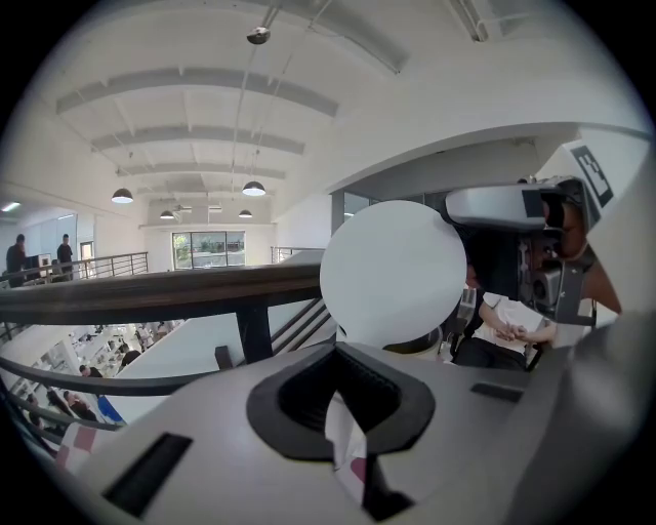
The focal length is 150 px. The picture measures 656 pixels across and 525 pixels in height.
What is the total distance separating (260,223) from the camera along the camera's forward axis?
594.5 centimetres

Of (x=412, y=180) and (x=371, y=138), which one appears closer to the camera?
(x=371, y=138)

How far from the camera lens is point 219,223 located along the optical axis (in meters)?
5.103

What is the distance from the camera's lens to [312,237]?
3.938 meters

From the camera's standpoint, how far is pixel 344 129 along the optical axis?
7.252ft

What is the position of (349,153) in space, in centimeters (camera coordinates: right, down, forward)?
(30.2, -182.9, 220.5)

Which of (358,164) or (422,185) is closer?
(358,164)

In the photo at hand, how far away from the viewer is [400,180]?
132.07 inches

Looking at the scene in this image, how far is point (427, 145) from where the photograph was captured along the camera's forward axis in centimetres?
121.5

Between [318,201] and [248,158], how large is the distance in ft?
8.497

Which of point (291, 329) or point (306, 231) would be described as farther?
point (306, 231)

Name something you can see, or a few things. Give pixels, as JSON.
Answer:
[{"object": "tea bag", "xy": [347, 452]}]

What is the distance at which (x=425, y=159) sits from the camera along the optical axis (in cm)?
269.1

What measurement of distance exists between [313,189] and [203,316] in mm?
3578

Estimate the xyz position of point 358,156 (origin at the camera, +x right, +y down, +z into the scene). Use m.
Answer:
(0.421, -1.648, 2.051)

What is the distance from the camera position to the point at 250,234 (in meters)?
5.785

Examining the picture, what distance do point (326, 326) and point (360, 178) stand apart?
2.427 metres

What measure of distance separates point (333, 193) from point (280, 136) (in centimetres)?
206.1
